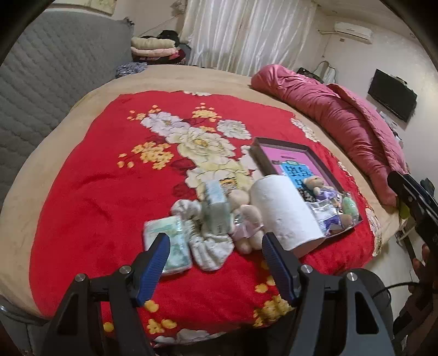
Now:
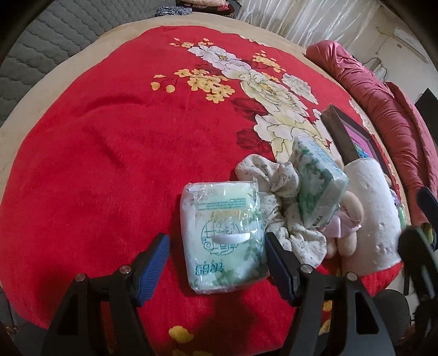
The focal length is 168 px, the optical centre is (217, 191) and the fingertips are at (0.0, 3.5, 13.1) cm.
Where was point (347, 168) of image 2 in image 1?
[250, 189]
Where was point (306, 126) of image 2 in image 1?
[229, 165]
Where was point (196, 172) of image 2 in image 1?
[149, 216]
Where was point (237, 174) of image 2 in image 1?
[171, 213]
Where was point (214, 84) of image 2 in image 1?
[159, 153]
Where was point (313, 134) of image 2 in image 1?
[234, 170]
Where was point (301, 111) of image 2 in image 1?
[228, 153]
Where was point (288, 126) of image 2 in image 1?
[212, 171]
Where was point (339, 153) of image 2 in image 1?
[262, 176]
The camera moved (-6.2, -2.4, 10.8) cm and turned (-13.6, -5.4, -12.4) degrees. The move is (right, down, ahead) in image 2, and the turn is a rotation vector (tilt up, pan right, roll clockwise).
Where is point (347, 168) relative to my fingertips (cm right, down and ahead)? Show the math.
Match in image 1: (250, 189)
Lens distortion: too large to triangulate
Depth by eye ≈ 14.6 cm
Right of the camera ≈ 14.7 cm
Down from the camera ≈ -2.5 cm
From the fingertips = (right, down, depth) - fingertips = (14.7, -2.5, 14.6) - (0.0, 3.5, 13.1) = (14.7, -6.0, 1.5) cm
Between the fingers? no
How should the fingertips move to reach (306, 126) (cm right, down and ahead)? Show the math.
Match in image 1: (229, 165)
Lens distortion: too large to triangulate
Depth by eye ≈ 22.7 cm
Right of the camera ≈ 14.3 cm
Down from the camera ≈ -10.4 cm
From the fingertips = (right, down, depth) - fingertips = (14.3, -10.4, 22.7) - (0.0, 3.5, 13.1) = (14.3, -13.9, 9.6) cm
Between the fingers? no
